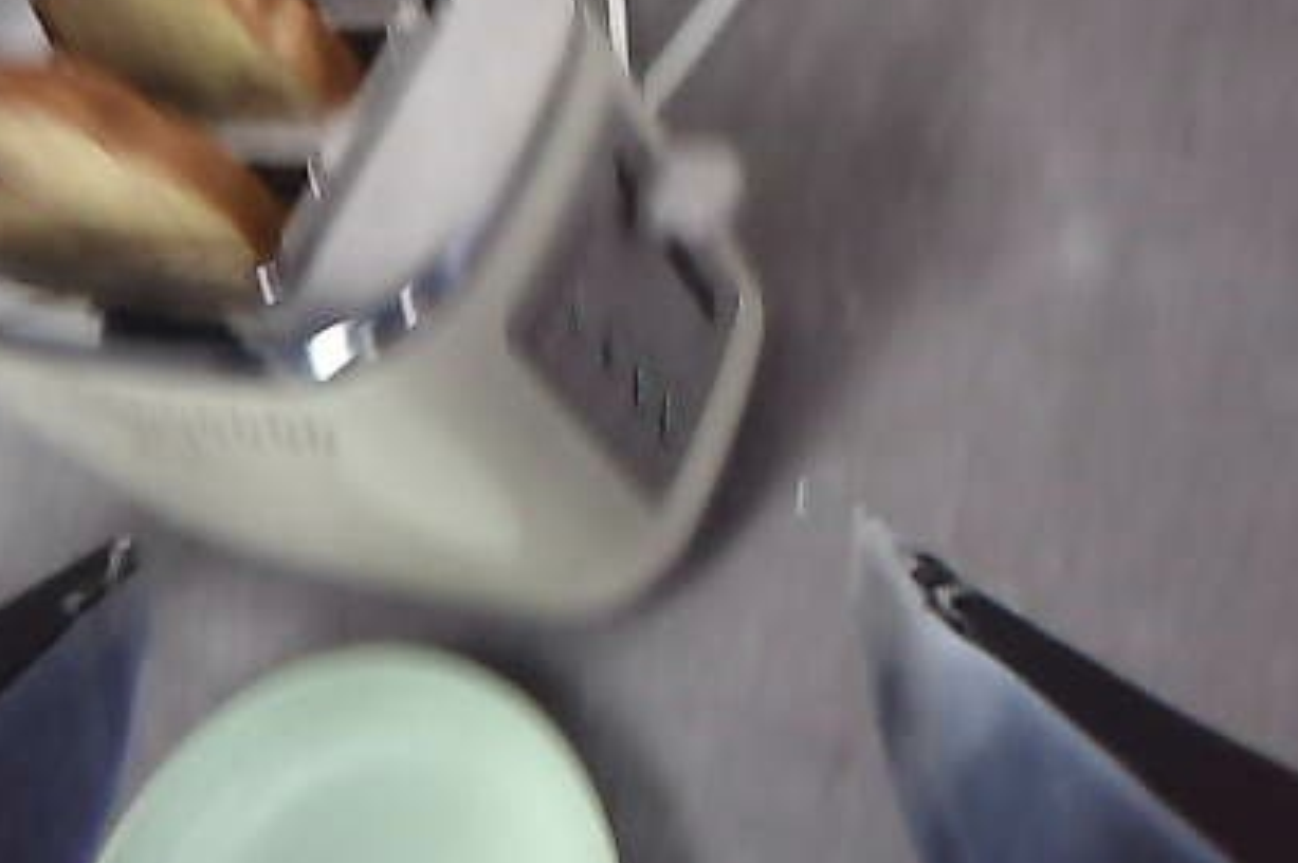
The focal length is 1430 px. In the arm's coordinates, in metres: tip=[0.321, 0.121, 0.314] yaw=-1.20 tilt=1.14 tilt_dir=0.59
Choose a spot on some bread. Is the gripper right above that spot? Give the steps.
Bread: pixel (93, 191)
Spot straight below the gripper: below the image
Error right in the image ≈ -0.158 m
Error up in the image ≈ 0.197 m
Image right, in the arm's axes = (cos(yaw), sin(yaw)) = (cos(-1.20), sin(-1.20)) = (0.362, -0.932)
Image up, in the arm's axes = (-sin(yaw), cos(yaw)) = (0.932, 0.362)
Move = error right * image right + error up * image up = -0.158 * (0.362, -0.932) + 0.197 * (0.932, 0.362) = (0.126, 0.219) m
Goal = tip + move = (0.321, 0.121) + (0.126, 0.219) = (0.447, 0.340) m
Length of the move = sqrt(0.126^2 + 0.219^2) = 0.253 m
Lined up (within 0.02 m)? 0.253 >= 0.02, so no
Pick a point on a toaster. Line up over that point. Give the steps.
Toaster: pixel (474, 391)
Spot straight below the gripper: below the image
Error right in the image ≈ -0.077 m
Error up in the image ≈ 0.151 m
Image right, in the arm's axes = (cos(yaw), sin(yaw)) = (cos(-1.20), sin(-1.20)) = (0.362, -0.932)
Image up, in the arm's axes = (-sin(yaw), cos(yaw)) = (0.932, 0.362)
Move = error right * image right + error up * image up = -0.077 * (0.362, -0.932) + 0.151 * (0.932, 0.362) = (0.113, 0.126) m
Goal = tip + move = (0.321, 0.121) + (0.113, 0.126) = (0.434, 0.247) m
Length of the move = sqrt(0.113^2 + 0.126^2) = 0.169 m
Lined up already (within 0.02 m)? 0.169 >= 0.02, so no
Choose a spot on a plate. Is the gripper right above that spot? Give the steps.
Plate: pixel (376, 820)
Spot straight below the gripper: below the image
Error right in the image ≈ -0.175 m
Error up in the image ≈ 0.107 m
Image right, in the arm's axes = (cos(yaw), sin(yaw)) = (cos(-1.20), sin(-1.20)) = (0.362, -0.932)
Image up, in the arm's axes = (-sin(yaw), cos(yaw)) = (0.932, 0.362)
Move = error right * image right + error up * image up = -0.175 * (0.362, -0.932) + 0.107 * (0.932, 0.362) = (0.036, 0.202) m
Goal = tip + move = (0.321, 0.121) + (0.036, 0.202) = (0.357, 0.323) m
Length of the move = sqrt(0.036^2 + 0.202^2) = 0.205 m
Lined up (within 0.02 m)? 0.205 >= 0.02, so no
